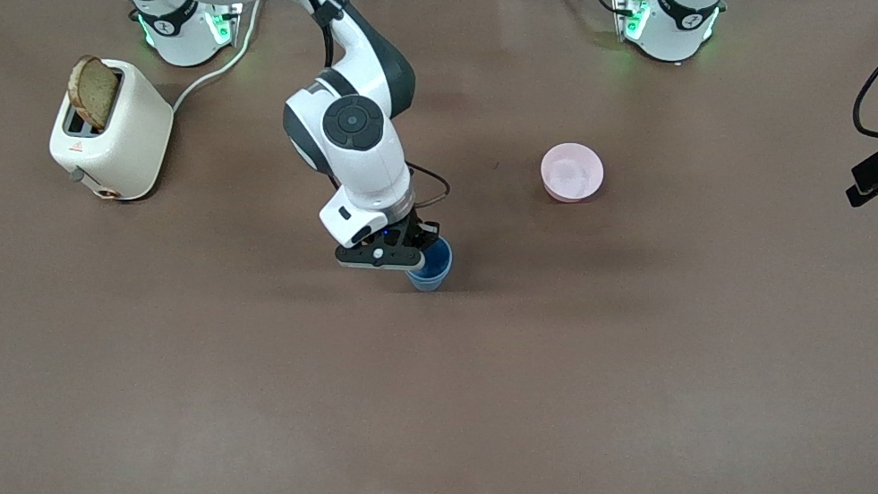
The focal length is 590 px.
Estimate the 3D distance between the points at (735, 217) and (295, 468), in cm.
94.1
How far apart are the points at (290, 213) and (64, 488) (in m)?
0.608
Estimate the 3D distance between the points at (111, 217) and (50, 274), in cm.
15.3
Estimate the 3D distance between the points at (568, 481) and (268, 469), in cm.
50.7
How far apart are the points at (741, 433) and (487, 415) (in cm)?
43.2
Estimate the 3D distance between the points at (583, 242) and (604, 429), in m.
0.343
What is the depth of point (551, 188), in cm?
116.9
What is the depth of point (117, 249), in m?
1.157
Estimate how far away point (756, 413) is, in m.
1.017
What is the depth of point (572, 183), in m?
1.176
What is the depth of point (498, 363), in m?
1.058
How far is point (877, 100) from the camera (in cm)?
123.9
